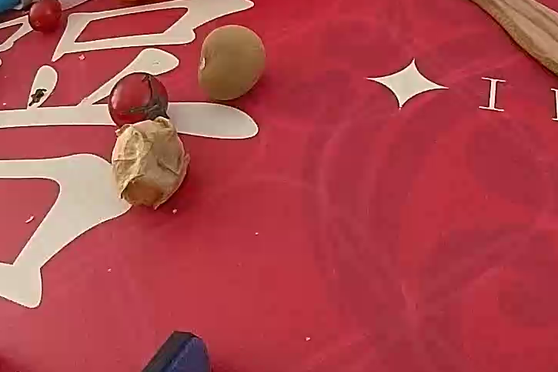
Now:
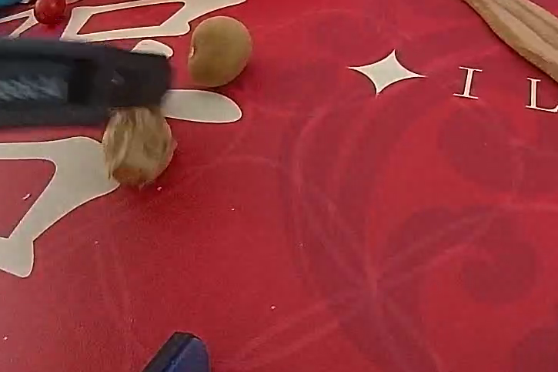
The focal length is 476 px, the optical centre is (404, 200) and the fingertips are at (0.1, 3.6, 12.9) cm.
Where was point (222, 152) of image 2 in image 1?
[240, 171]
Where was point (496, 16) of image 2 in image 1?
[515, 24]
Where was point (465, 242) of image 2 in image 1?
[501, 264]
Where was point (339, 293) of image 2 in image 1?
[376, 321]
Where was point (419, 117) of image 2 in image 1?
[445, 131]
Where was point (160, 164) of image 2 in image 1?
[174, 181]
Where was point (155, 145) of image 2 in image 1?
[168, 161]
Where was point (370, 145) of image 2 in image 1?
[397, 162]
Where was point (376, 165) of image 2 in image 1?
[405, 183]
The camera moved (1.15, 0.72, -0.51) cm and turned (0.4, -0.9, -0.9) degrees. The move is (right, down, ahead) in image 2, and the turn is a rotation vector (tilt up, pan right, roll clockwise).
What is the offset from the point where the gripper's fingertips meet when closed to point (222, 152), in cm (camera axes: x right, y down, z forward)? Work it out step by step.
Same point in image 1: (240, 171)
Lens distortion: too large to triangulate
Depth by eye: about 15.6 cm
Right of the camera: about -6.3 cm
Down from the camera: about -1.6 cm
Offset = (right, down, depth) - fingertips = (-6.3, -1.6, 15.6) - (0.1, 3.6, 12.9) = (-6.4, -5.2, 2.7) cm
Is that point where the fingertips would close? no
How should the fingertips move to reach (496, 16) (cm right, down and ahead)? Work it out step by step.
Same point in image 1: (515, 24)
Lens distortion: too large to triangulate
Depth by eye: about 19.4 cm
Right of the camera: about 4.0 cm
Down from the camera: about -8.0 cm
Offset = (right, down, depth) - fingertips = (4.0, -8.0, 19.4) - (0.1, 3.6, 12.9) = (3.9, -11.6, 6.5) cm
Is that point where the fingertips would close? no
